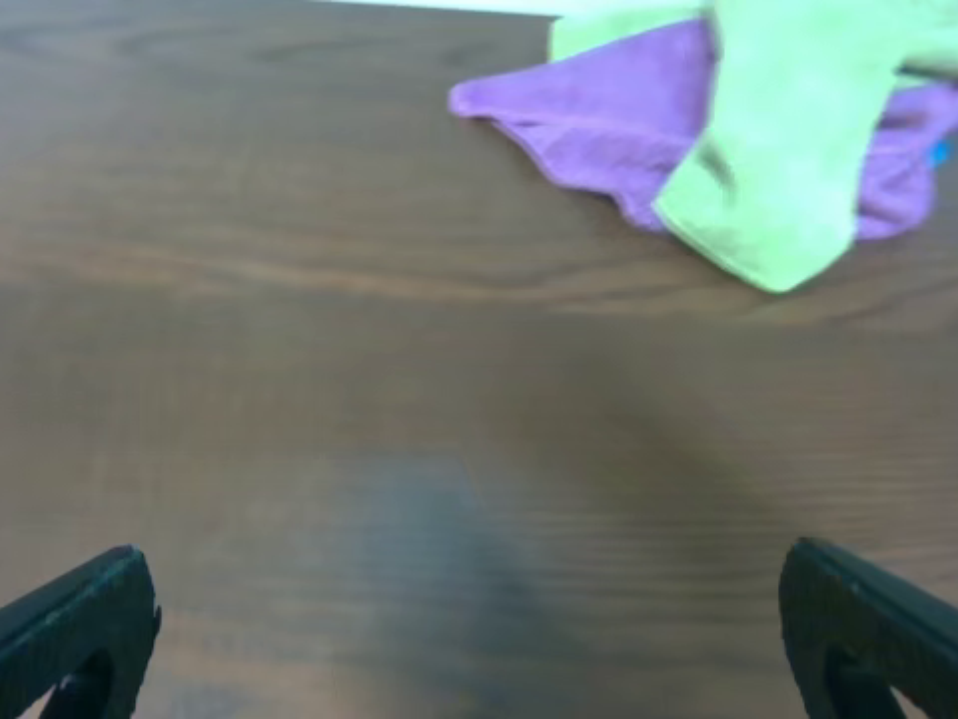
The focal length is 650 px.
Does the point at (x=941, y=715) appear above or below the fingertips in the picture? In the picture, the point at (x=941, y=715) is below the fingertips.
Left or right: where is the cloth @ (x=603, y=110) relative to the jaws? From what I can see, right.
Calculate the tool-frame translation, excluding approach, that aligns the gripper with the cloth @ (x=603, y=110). It's 8.7 centimetres right and 4.5 centimetres up in the gripper's frame.
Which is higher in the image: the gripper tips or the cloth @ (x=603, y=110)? In the image, the cloth @ (x=603, y=110) appears higher than the gripper tips.
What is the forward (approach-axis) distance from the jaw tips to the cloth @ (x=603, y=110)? Roughly 34.0 centimetres ahead of the tips.
